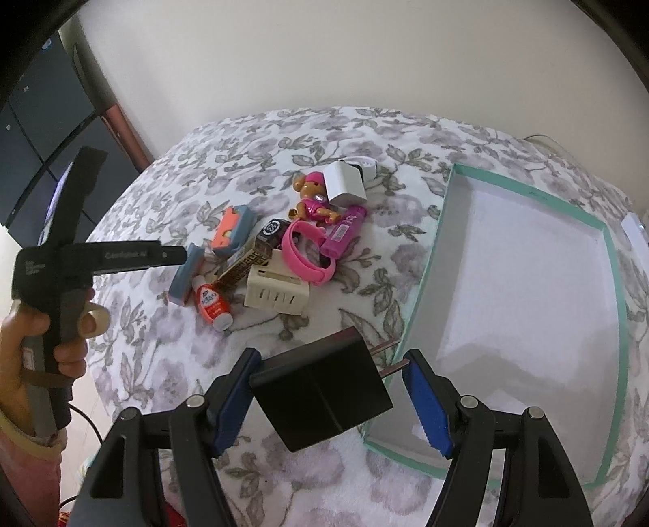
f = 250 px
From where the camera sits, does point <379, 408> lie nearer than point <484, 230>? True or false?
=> True
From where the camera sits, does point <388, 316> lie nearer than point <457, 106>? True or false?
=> True
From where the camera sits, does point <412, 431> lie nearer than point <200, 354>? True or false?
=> True
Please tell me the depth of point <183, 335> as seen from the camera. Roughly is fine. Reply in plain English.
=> Seen from the camera, point <183, 335> lies at a depth of 9 inches.
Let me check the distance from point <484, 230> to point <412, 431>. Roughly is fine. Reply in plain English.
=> In the real scene, point <484, 230> and point <412, 431> are separated by 8 inches, point to point.
